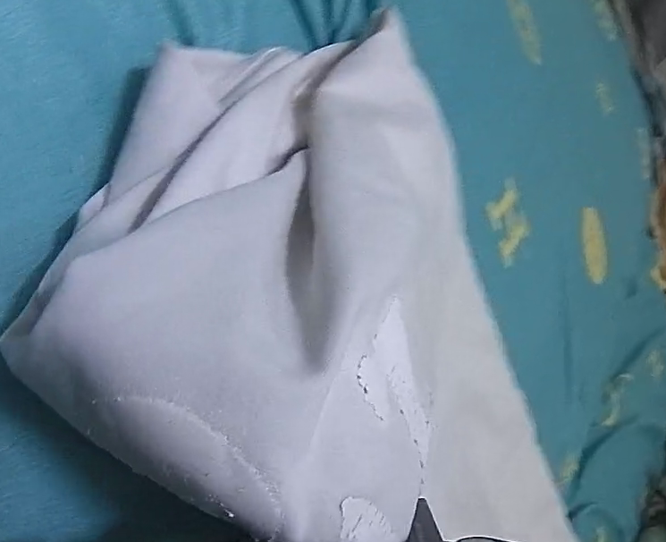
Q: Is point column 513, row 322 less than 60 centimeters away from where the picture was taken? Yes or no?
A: yes
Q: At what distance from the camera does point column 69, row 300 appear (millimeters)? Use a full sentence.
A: Point column 69, row 300 lies at roughly 122 millimeters from the camera.
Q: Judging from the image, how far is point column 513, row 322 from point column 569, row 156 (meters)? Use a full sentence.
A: In the real scene, point column 513, row 322 and point column 569, row 156 are separated by 0.217 meters, point to point.
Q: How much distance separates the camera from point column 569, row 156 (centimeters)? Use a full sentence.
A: In this image, the depth of point column 569, row 156 is roughly 54.3 centimeters.
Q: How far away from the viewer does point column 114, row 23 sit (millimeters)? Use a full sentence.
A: From the lens, point column 114, row 23 is about 190 millimeters away.
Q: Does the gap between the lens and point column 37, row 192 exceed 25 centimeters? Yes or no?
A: no
